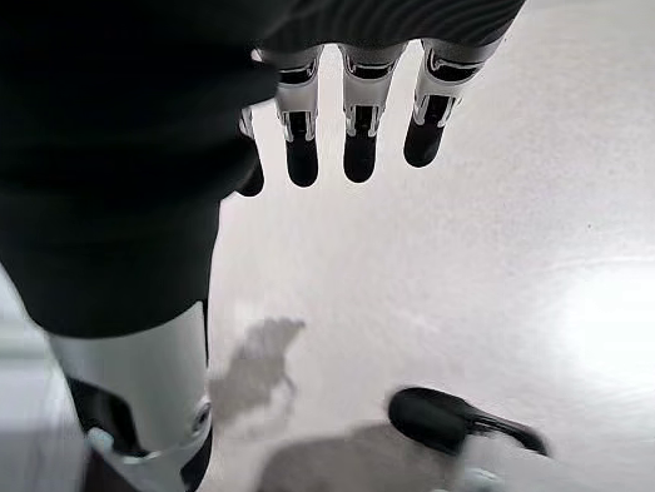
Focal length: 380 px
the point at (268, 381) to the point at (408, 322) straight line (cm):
25.3
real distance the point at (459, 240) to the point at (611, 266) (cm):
19.8
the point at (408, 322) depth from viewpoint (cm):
57.7
